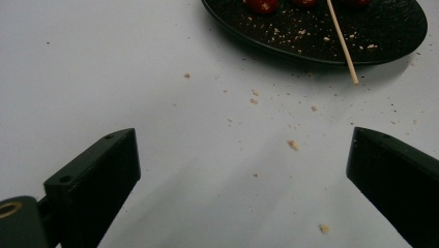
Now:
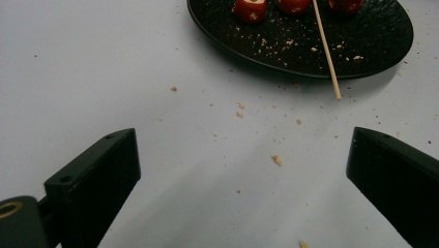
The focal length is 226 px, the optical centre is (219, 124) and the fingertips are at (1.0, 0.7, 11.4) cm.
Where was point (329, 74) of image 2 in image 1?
[345, 61]
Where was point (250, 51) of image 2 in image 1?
[263, 38]
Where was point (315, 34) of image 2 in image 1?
[326, 25]
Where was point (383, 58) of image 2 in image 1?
[398, 46]
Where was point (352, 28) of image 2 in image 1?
[364, 19]
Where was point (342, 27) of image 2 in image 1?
[353, 18]
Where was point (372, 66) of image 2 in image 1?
[387, 54]
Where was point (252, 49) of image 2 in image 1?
[265, 36]
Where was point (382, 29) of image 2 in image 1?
[395, 20]
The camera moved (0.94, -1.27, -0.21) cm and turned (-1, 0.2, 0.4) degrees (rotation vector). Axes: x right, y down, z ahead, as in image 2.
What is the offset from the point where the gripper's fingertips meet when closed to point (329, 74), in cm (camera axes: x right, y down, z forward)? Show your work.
Same point in image 1: (345, 61)
Lens distortion: small
Corrected for the turn = (345, 61) rotated by (1, -0.2, -0.4) degrees = (344, 56)
Parallax in y = 56 - 74 = -18 px
Pixels from centre = 56 - 124 = -68 px
Depth = (focal length * move down - pixels from centre * move ahead) / parallax = (226 * (-1.27) - (-68) * (-0.21)) / (-18) = (-287.02 - 14.28) / (-18) = -301.3 / (-18) = 16.7 cm
Right of the camera = (x - centre x) * depth / focal length = (329 - 219) * 16.7 / 226 = 8.1 cm
Down from the camera = (y - centre y) * depth / focal length = (74 - 124) * 16.7 / 226 = -3.7 cm
Offset = (right, down, depth) - fingertips = (8.1, -3.7, 16.7) - (1.0, 0.7, 11.4) = (7.1, -4.4, 5.3) cm
Between the fingers? no
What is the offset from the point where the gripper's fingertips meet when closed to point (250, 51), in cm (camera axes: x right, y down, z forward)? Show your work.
Same point in image 1: (263, 38)
Lens distortion: small
Corrected for the turn = (263, 38) rotated by (1, -0.2, -0.4) degrees = (262, 33)
Parallax in y = 33 - 51 = -18 px
Pixels from centre = 33 - 124 = -91 px
Depth = (focal length * move down - pixels from centre * move ahead) / parallax = (226 * (-1.27) - (-91) * (-0.21)) / (-18) = (-287.02 - 19.11) / (-18) = -306.13 / (-18) = 17.0 cm
Right of the camera = (x - centre x) * depth / focal length = (250 - 219) * 17.0 / 226 = 2.3 cm
Down from the camera = (y - centre y) * depth / focal length = (51 - 124) * 17.0 / 226 = -5.5 cm
Offset = (right, down, depth) - fingertips = (2.3, -5.5, 17.0) - (1.0, 0.7, 11.4) = (1.3, -6.2, 5.6) cm
Between the fingers? no
